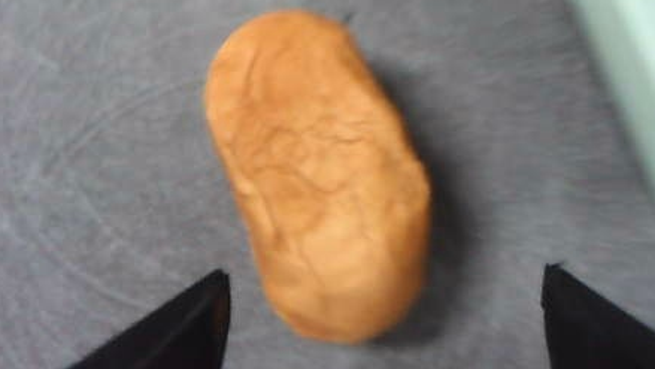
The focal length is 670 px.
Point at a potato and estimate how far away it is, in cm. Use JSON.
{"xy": [317, 174], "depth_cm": 16.6}
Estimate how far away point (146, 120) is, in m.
0.22
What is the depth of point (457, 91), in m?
0.22
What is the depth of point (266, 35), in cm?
18.3
